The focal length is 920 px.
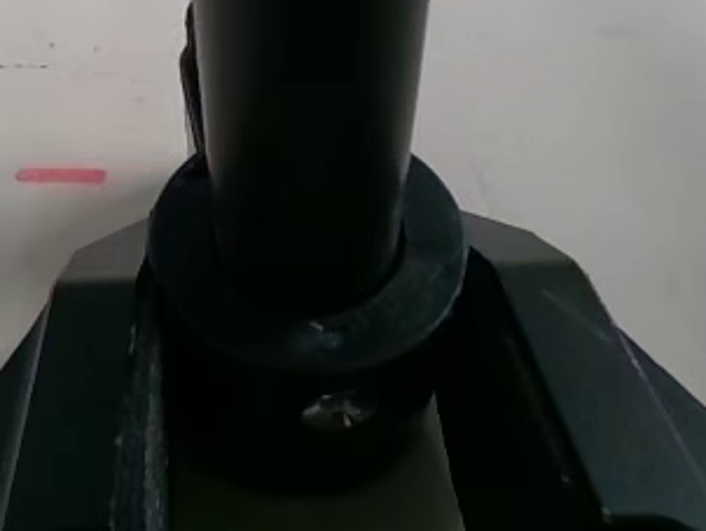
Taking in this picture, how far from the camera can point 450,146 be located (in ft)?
0.413

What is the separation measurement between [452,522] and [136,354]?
1.60 inches

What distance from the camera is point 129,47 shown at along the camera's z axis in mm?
129

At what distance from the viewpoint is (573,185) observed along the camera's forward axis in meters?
0.125

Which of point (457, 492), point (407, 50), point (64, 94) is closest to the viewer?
point (407, 50)

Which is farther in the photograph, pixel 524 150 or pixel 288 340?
pixel 524 150

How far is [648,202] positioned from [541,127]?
17 mm

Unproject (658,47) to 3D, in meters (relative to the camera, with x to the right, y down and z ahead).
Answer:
(0.048, -0.035, 0.148)

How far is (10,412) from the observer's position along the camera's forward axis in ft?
0.208

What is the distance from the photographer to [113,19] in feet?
0.432

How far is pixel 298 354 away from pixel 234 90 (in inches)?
0.87

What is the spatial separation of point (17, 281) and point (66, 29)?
0.047m

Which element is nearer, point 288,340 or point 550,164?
point 288,340

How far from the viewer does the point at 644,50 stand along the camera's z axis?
0.147 metres

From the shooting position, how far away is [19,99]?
0.119 metres

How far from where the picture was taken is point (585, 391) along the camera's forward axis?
68mm

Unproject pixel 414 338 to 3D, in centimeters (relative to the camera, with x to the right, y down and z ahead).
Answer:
(0.4, 0.5, 7.3)

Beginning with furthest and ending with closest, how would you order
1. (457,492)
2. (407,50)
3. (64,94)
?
(64,94) → (457,492) → (407,50)

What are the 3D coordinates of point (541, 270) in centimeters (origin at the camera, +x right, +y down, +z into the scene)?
(1.5, 0.0, 7.8)

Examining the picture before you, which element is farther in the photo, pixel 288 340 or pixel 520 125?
pixel 520 125

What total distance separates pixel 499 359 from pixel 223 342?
2.1 centimetres

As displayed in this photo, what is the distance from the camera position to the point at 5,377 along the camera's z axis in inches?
2.59
